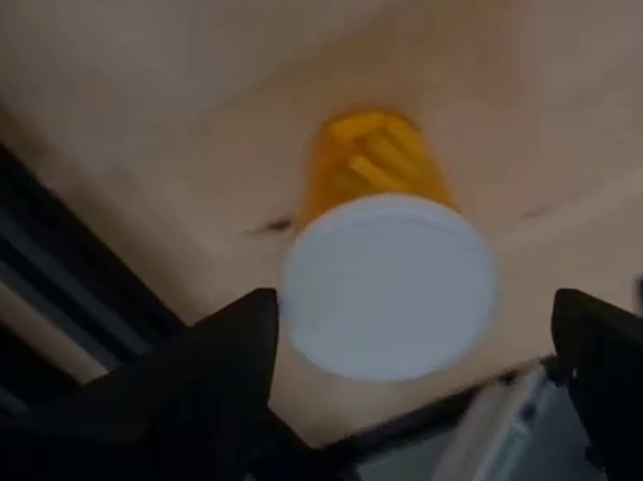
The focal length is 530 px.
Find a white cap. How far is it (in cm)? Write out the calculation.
Pixel: (390, 273)
Edge pixels: (282, 276), (494, 299)
Span in the image = √((494 − 282)² + (299 − 276)²) = 213 px
True span ≈ 4.5 cm
Distance from the camera = focal length × true span / span in the image = 530 × 4.5 / 213 = 11.2 cm
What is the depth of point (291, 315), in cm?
11.1
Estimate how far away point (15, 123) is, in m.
0.151
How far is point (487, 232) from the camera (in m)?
0.181
